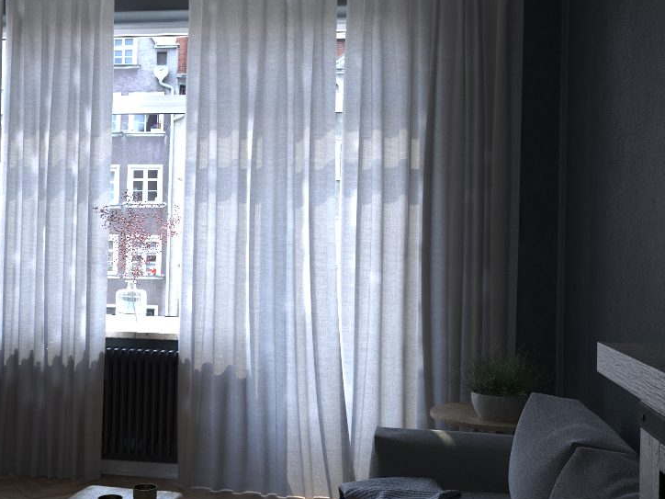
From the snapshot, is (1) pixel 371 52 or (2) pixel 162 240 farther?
(2) pixel 162 240

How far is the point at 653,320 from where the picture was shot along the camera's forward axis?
257 cm

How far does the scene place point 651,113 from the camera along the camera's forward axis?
264 centimetres

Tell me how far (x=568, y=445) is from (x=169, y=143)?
11.0 ft

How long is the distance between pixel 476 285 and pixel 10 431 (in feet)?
9.08

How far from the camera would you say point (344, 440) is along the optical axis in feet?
14.3

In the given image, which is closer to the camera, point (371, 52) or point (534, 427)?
point (534, 427)

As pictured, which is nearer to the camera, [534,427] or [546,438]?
[546,438]

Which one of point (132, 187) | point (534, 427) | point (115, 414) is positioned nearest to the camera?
point (534, 427)

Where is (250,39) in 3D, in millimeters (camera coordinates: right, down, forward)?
(-457, -1167, 4497)

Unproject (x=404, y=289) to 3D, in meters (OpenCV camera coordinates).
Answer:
(0.38, 0.21, 4.37)

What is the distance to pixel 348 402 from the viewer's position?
440cm

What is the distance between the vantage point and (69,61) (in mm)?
4623

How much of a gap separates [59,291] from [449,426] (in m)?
2.30

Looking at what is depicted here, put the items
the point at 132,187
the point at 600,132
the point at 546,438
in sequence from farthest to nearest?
the point at 132,187, the point at 600,132, the point at 546,438

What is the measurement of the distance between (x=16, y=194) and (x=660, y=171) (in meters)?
3.51

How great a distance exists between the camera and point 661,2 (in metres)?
2.55

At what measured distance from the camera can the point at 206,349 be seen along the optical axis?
4.50 m

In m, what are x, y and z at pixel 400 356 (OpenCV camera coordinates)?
(0.36, 0.57, 4.37)

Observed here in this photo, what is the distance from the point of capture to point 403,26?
4.40 m

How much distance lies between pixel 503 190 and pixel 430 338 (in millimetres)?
863

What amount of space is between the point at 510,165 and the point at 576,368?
1107mm

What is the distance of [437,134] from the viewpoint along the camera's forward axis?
14.3ft
